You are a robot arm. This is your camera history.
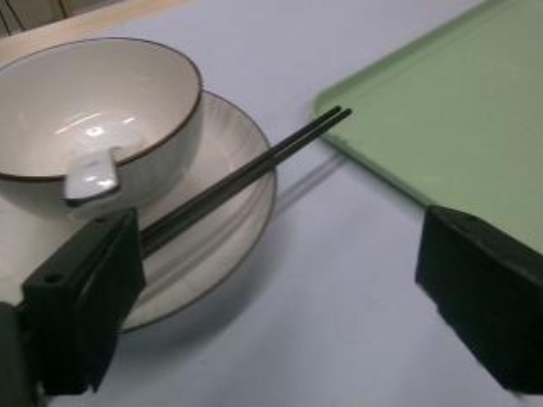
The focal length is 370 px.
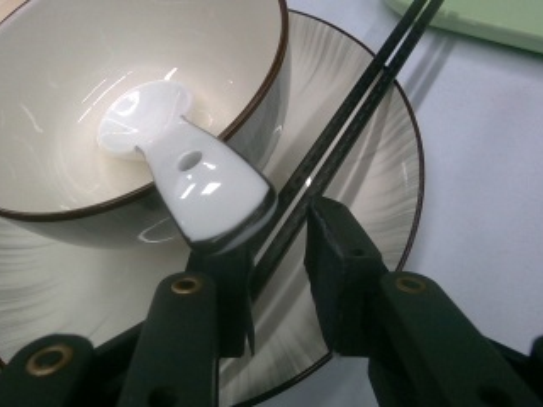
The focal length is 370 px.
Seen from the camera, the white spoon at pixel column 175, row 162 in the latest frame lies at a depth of 74 millimeters.
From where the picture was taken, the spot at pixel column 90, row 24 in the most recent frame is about 141 millimeters away.
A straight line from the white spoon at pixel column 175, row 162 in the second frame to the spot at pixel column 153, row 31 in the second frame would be 98 millimeters long.
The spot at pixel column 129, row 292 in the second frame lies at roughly 143 millimeters from the camera.
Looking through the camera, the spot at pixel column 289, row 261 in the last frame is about 143 millimeters away.
